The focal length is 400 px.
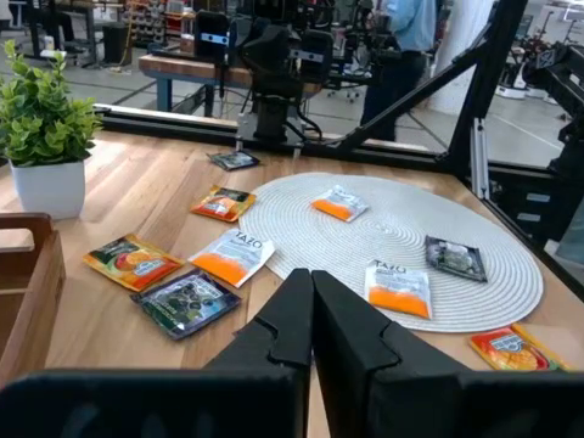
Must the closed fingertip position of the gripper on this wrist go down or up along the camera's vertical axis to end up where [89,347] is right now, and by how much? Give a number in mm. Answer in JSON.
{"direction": "down", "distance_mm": 76}

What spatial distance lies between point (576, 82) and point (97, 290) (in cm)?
96.3

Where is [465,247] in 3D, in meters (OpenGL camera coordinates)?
(0.213, -0.035, -0.491)

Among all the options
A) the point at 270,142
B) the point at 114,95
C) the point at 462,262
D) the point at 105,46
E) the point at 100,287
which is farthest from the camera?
the point at 105,46

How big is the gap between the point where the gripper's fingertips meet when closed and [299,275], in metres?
0.01

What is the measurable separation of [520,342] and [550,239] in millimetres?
564

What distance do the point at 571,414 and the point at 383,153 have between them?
752 mm

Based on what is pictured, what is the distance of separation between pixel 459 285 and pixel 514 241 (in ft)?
0.53

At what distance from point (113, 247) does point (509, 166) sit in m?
0.71

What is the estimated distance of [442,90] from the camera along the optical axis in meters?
0.71

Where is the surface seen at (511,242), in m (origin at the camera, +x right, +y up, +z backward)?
(0.288, -0.031, -0.522)

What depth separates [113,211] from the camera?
1.529 ft

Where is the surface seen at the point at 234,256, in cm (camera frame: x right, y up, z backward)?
(-6.1, -3.9, -41.5)

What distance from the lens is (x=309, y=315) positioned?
77 millimetres

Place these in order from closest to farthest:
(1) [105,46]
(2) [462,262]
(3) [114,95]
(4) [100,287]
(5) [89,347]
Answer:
(5) [89,347] < (4) [100,287] < (2) [462,262] < (3) [114,95] < (1) [105,46]

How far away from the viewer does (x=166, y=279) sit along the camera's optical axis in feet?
1.21

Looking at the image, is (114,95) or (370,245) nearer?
(370,245)

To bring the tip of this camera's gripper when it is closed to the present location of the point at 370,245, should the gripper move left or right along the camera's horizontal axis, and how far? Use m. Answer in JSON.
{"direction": "right", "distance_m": 0.086}

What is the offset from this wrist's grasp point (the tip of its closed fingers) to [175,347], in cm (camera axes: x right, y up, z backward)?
(-9.6, -7.8, -18.8)

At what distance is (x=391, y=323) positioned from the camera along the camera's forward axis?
0.245 feet

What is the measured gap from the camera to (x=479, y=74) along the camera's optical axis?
69.7 cm

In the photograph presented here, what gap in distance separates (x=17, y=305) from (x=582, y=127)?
87.7 centimetres

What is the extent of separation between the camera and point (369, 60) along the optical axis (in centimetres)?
159.3

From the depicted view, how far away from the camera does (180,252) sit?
1.344ft

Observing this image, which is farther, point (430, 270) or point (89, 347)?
point (430, 270)

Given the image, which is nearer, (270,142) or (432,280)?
(432,280)

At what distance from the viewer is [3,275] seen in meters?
0.33
